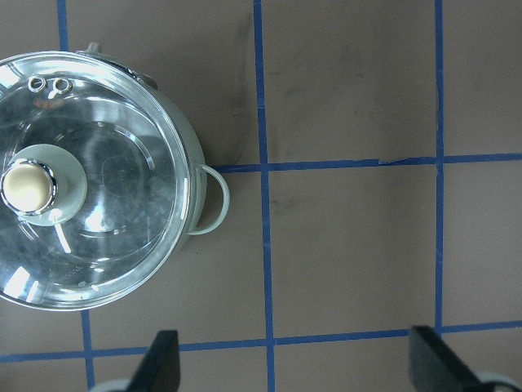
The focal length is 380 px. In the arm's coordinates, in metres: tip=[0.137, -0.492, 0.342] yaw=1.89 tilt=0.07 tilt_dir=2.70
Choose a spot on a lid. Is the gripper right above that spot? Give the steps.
Lid: pixel (95, 181)
Spot straight below the gripper: (260, 229)
Gap right in the picture ≈ -0.174 m
Gap up in the picture ≈ 0.067 m
Picture right, in the arm's axes = (cos(yaw), sin(yaw)) = (cos(1.89), sin(1.89)) = (-0.314, 0.949)
Picture up, in the arm's axes = (-sin(yaw), cos(yaw)) = (-0.949, -0.314)
Move = gap right × picture right + gap up × picture up = -0.174 × (-0.314, 0.949) + 0.067 × (-0.949, -0.314) = (-0.009, -0.186) m
New position = tip + move = (0.137, -0.492) + (-0.009, -0.186) = (0.128, -0.678) m
Distance to move = √((-0.009)² + (-0.186)²) = 0.186 m
Lined up (within 0.02 m)? 0.186 ≥ 0.02, so no
